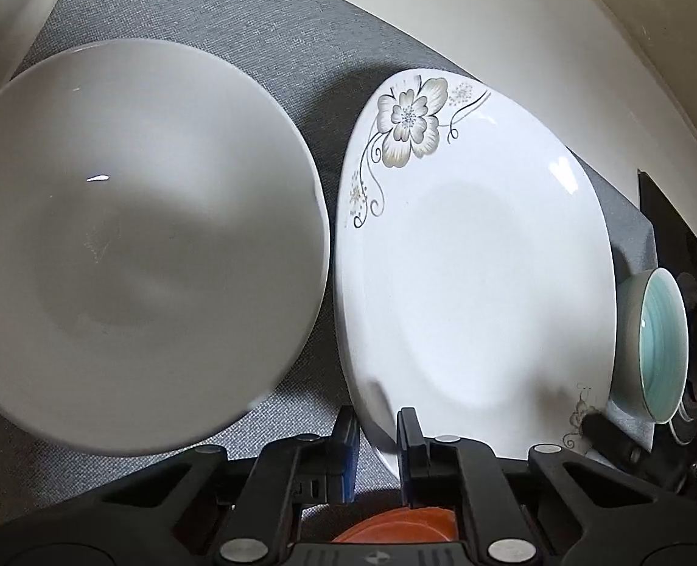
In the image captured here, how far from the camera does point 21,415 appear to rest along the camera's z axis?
8.2cm

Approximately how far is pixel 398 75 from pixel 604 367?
0.207 meters

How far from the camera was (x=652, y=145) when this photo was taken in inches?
17.05

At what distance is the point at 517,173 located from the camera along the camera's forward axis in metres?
0.242

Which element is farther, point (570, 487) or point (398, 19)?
point (398, 19)

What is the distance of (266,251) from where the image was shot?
0.141 meters

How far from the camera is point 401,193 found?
200 mm

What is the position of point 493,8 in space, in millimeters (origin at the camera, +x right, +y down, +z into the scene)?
(108, -216, 298)

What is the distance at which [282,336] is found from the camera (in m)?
0.126

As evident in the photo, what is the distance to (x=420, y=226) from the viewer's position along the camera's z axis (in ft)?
0.686

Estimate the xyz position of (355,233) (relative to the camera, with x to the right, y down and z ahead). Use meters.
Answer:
(0.003, -0.018, 0.169)

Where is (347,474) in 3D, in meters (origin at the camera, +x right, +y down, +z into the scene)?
(-0.001, 0.044, 0.099)

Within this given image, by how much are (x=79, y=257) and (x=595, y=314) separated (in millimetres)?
273

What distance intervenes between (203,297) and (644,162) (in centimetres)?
46.9

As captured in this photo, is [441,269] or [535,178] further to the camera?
[535,178]

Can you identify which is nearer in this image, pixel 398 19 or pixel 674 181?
pixel 398 19

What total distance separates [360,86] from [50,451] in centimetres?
20.3

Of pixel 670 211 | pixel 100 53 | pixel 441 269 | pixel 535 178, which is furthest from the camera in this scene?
pixel 670 211

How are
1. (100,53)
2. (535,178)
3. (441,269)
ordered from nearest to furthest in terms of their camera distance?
(100,53), (441,269), (535,178)

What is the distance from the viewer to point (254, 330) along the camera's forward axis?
0.431 ft

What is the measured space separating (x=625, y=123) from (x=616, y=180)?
0.092 metres

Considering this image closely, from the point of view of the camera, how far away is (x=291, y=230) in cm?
13.8

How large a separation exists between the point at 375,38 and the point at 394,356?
0.163 metres
